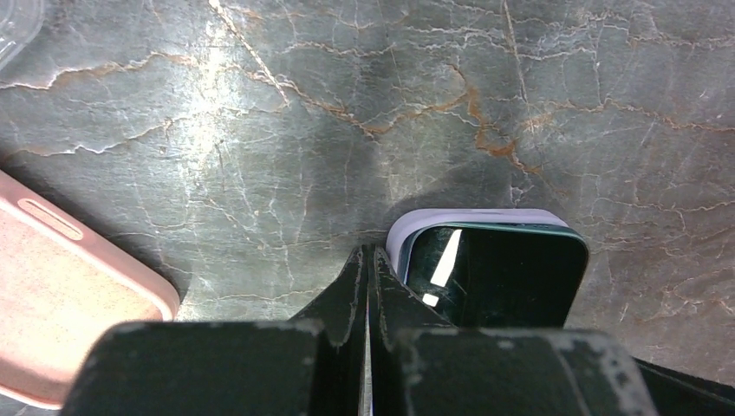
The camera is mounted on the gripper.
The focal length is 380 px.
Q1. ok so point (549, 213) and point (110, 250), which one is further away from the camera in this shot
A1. Point (549, 213) is further.

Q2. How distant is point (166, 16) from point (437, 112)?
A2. It comes to 8.9 centimeters.

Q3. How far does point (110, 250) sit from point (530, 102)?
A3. Roughly 15.8 centimeters.

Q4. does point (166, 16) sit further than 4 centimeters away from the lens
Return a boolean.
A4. true

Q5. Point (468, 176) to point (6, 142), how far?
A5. Around 15.4 centimeters.

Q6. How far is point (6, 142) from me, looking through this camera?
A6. Somewhere near 11.6 centimeters.

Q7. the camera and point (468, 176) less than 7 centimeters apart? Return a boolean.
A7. false

